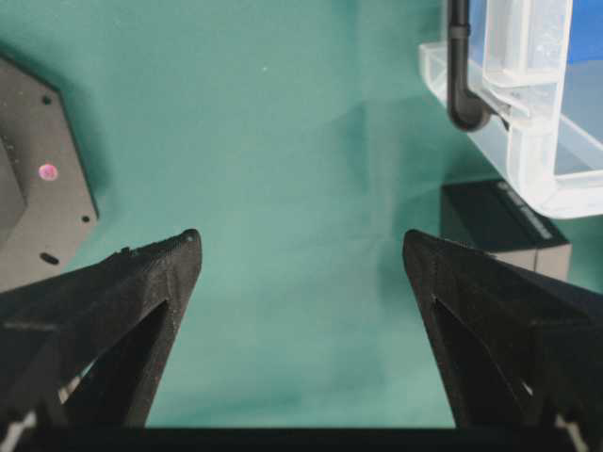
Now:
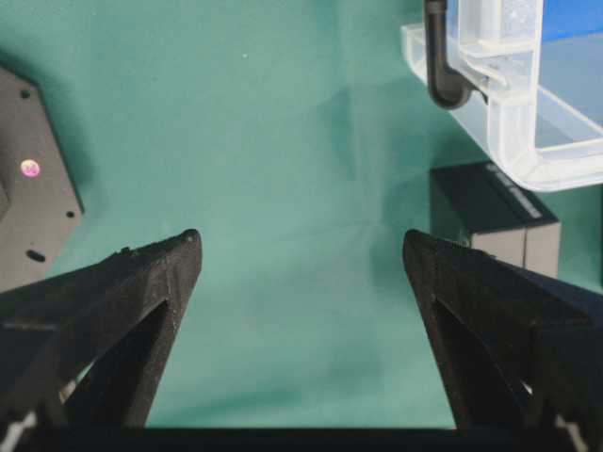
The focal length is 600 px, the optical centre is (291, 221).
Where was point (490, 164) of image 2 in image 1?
[501, 182]
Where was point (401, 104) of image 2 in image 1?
[416, 121]
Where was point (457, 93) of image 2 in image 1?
[476, 117]
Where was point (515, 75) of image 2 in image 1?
[538, 105]
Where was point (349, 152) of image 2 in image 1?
[362, 165]
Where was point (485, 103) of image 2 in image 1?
[506, 129]
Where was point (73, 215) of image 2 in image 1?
[88, 219]
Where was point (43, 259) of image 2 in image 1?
[57, 262]
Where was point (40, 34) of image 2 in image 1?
[63, 41]
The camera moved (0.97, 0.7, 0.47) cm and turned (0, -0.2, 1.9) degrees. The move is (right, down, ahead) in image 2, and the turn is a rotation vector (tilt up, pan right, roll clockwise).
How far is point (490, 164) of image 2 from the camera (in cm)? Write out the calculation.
In image 1: (501, 182)
Lens distortion: small
Without the rotation = (501, 182) rotated by (0, 0.2, -1.9) degrees = (502, 175)
Shift in x = 502 - 490 = 12 px
Pixels from centre = 502 - 291 = 211 px
Depth = (focal length · move right - pixels from centre · move ahead) / shift = (600 · 0.97 - 211 · 0.47) / 12 = (582 - 99.17) / 12 = 482.83 / 12 = 40.2 cm
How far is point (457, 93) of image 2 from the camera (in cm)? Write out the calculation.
In image 1: (476, 117)
Lens distortion: small
Without the rotation = (476, 117) rotated by (0, 0.2, -1.9) degrees = (475, 111)
Shift in x = 475 - 457 = 18 px
Pixels from centre = 475 - 291 = 184 px
Depth = (focal length · move right - pixels from centre · move ahead) / shift = (600 · 0.97 - 184 · 0.47) / 18 = (582 - 86.48) / 18 = 495.52 / 18 = 27.5 cm
